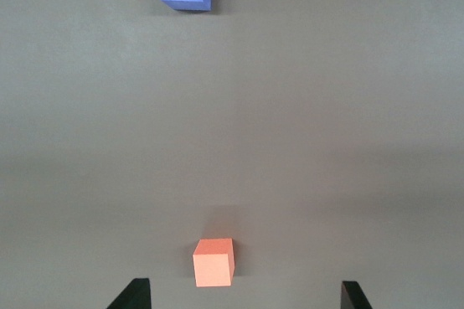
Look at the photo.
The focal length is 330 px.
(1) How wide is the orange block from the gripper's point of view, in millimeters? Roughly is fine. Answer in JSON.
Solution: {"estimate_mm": 70}
